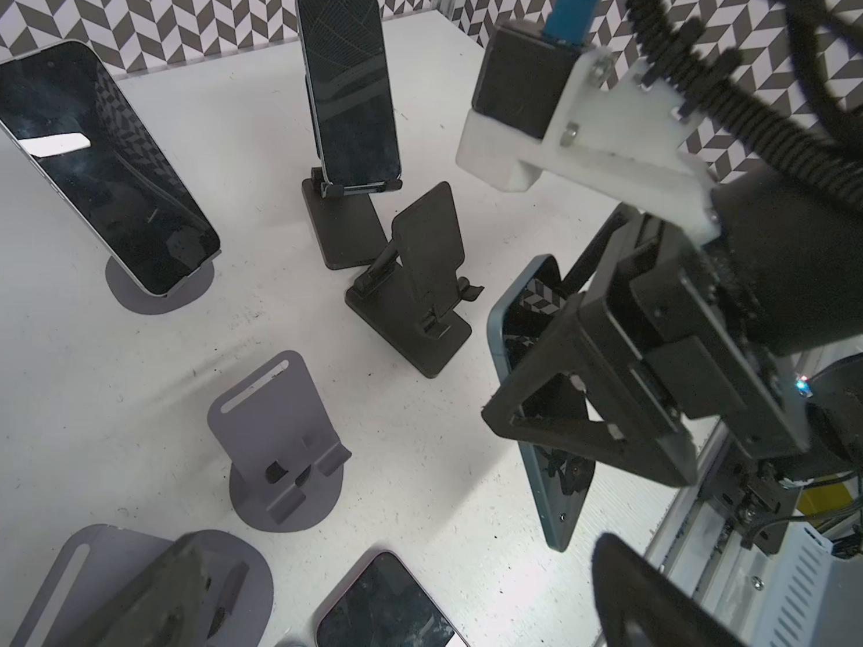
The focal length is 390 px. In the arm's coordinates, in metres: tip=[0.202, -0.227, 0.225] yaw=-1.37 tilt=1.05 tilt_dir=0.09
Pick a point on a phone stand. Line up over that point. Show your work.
Phone stand: at (268, 420)
Going straight down, the gripper lands at: (325, 574)
Error right in the image ≈ -0.042 m
Error up in the image ≈ 0.068 m
Image right, in the arm's axes = (cos(yaw), sin(yaw)) = (cos(-1.37), sin(-1.37)) = (0.199, -0.980)
Image up, in the arm's axes = (-sin(yaw), cos(yaw)) = (0.980, 0.199)
Move = error right · image right + error up · image up = -0.042 · (0.199, -0.980) + 0.068 · (0.980, 0.199) = (0.058, 0.055) m
Goal = tip + move = (0.202, -0.227) + (0.058, 0.055) = (0.260, -0.172) m
Distance to move = √(0.058² + 0.055²) = 0.080 m
Lined up already (within 0.02 m)? 0.080 ≥ 0.02, so no
